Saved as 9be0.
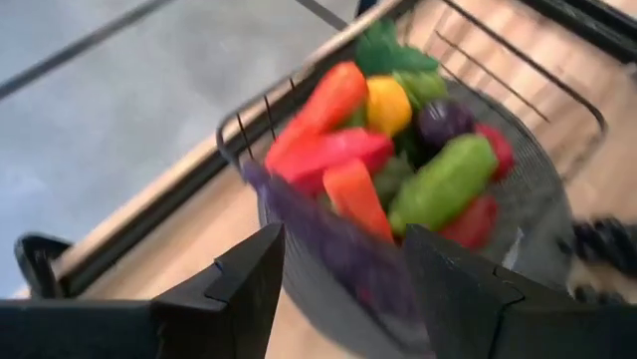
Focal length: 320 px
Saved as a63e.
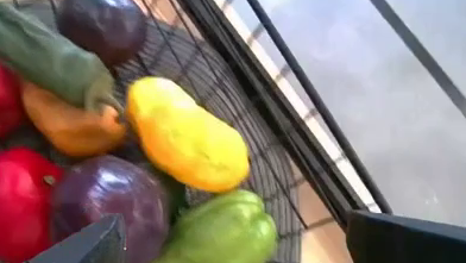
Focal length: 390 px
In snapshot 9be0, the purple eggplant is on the right.
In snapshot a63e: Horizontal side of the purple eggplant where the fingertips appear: right
